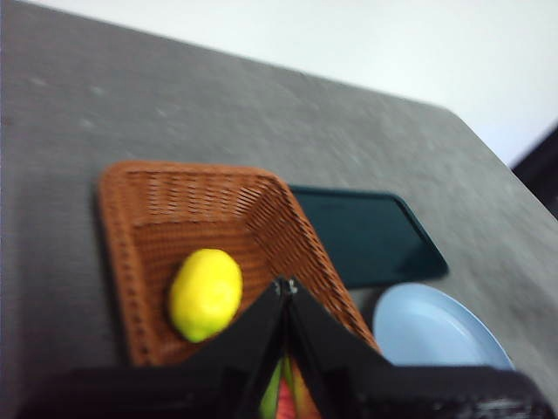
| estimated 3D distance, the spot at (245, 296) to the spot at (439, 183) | 0.54m |
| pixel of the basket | (149, 199) |
